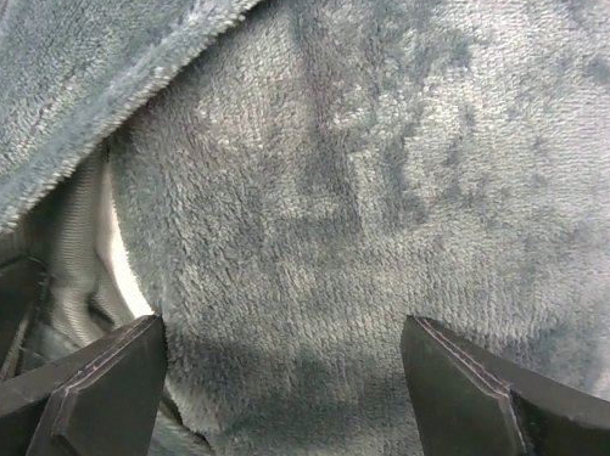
Question: Measure the gap from the fingertips to the plush fabric at (386, 213).
Answer: 4.9 cm

